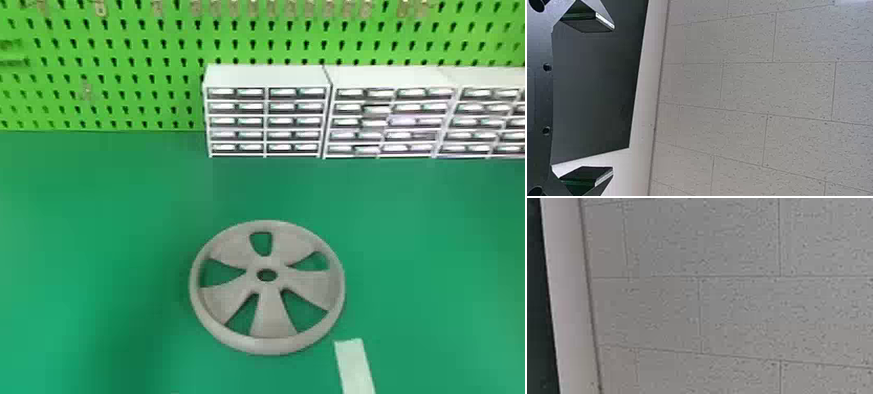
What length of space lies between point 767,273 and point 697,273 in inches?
9.87

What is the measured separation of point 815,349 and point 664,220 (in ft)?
2.26

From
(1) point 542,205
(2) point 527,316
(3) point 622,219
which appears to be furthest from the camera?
(3) point 622,219

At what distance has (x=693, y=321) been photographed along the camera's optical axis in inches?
46.83

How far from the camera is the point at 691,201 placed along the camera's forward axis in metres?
1.10

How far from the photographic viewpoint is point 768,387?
3.733 feet

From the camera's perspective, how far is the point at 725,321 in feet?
3.76

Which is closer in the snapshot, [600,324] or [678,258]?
[678,258]

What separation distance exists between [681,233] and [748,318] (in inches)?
15.25

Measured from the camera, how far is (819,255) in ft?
3.27

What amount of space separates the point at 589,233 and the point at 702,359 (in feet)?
2.25

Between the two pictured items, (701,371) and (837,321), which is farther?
(701,371)

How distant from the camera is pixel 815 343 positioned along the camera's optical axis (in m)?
1.05

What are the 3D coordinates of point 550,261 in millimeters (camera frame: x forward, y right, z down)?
(1124, -541, -125)

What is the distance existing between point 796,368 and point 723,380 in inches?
10.73

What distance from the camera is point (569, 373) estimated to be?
123.0 centimetres

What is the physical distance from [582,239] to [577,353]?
46.6 centimetres

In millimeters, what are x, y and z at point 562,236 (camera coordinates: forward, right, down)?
(1178, -522, -225)

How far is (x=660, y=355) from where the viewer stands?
4.165ft

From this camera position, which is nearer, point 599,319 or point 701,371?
point 701,371

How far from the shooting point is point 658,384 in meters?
1.30

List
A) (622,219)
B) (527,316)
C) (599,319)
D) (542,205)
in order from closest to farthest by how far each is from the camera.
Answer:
1. (527,316)
2. (542,205)
3. (622,219)
4. (599,319)

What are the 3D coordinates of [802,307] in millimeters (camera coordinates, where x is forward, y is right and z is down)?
(1044, 335, 36)
